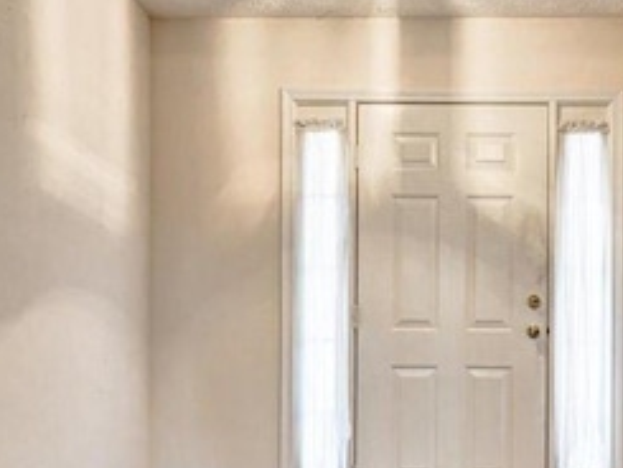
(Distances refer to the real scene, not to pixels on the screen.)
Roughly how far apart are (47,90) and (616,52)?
2.43m

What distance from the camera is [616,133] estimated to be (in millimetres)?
3744

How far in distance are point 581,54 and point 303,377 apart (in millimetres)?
1914

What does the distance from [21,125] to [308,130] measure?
1.54 meters

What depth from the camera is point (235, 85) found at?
3.92 m

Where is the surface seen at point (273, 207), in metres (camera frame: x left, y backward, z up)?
(0.16, -3.84, 0.11)

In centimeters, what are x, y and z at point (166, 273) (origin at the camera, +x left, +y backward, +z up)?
(64, -386, -19)

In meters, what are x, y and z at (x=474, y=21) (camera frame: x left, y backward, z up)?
(-0.74, -3.85, 0.94)

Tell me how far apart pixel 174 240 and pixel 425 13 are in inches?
59.1

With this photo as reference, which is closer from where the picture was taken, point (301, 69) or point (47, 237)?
point (47, 237)

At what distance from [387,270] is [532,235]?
68 cm

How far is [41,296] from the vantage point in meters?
2.69

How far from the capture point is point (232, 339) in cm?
379

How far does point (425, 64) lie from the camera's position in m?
3.86

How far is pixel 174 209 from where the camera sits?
3.89 meters

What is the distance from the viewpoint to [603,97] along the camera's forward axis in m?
3.76

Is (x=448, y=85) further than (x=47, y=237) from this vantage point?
Yes

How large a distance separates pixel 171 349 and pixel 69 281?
0.98 metres

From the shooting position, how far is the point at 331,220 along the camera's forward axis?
12.6 ft

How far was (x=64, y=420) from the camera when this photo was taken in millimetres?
2818

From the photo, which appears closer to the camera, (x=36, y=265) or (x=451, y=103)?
(x=36, y=265)
